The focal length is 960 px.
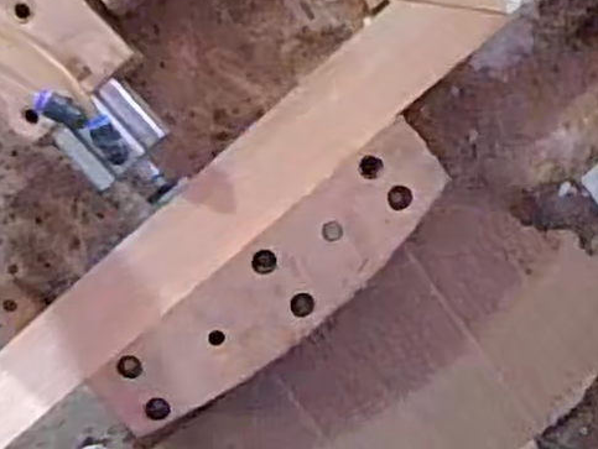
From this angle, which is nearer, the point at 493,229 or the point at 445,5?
the point at 445,5

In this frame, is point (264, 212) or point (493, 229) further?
point (493, 229)

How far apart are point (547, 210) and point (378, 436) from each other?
192mm

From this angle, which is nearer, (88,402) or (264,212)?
(264,212)

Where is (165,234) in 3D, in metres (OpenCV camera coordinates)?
(-0.081, 0.006, 0.580)

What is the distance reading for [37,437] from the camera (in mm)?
640

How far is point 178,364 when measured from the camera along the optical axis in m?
0.578

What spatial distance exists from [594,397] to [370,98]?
267 mm

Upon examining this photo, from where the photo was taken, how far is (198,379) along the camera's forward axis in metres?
0.584

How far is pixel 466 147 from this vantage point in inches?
25.36

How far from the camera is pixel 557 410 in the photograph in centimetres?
66.1

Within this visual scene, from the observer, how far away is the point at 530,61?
0.638 meters

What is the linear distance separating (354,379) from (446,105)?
19.4cm

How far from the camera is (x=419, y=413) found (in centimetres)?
65.8

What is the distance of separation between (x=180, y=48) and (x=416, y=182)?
0.570 ft

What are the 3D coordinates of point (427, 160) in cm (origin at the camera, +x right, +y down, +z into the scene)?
(7.8, -3.9, 58.2)

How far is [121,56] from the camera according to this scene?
1.850 ft

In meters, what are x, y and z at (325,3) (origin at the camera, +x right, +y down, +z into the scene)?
(0.017, -0.145, 0.627)

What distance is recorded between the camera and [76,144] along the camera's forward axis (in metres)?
0.556

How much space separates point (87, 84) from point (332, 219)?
166 mm

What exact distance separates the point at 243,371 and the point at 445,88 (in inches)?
8.96
